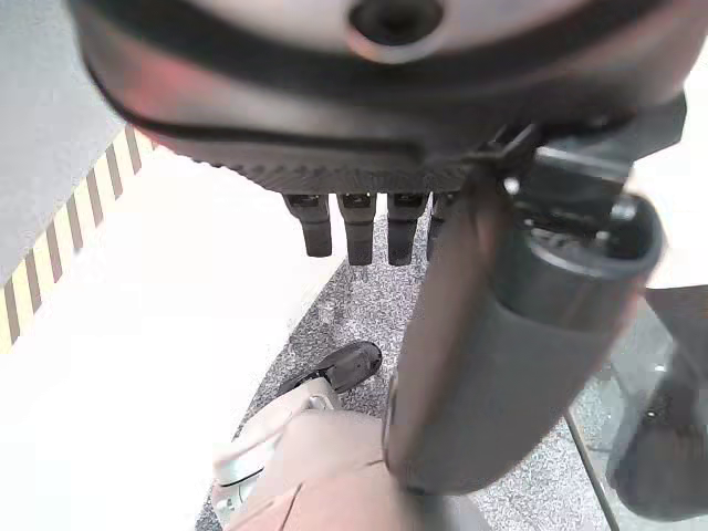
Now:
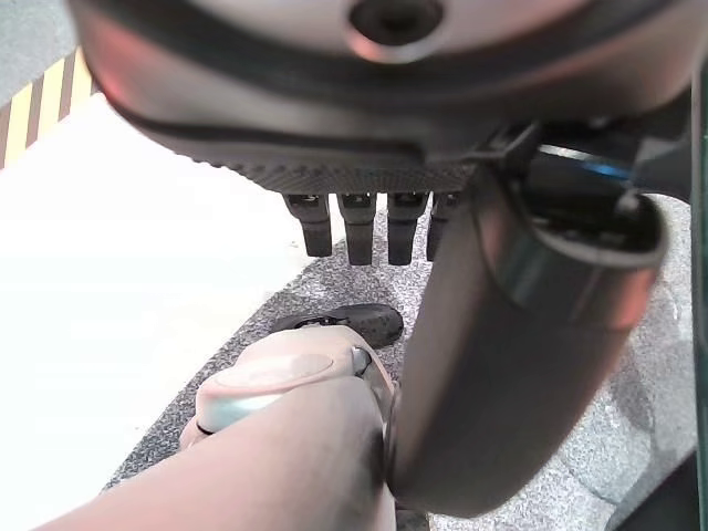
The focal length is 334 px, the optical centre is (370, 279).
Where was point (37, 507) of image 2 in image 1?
out of view
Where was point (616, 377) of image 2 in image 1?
hidden
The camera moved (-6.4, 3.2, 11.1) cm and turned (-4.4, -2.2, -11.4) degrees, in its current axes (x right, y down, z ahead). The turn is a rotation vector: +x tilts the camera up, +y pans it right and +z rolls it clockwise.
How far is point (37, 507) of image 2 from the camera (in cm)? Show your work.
Same point in image 1: out of view, so can't triangulate
Estimated depth: about 43.2 cm
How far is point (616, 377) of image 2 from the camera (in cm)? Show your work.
Same point in image 1: hidden, so can't triangulate
Estimated depth: about 54.5 cm
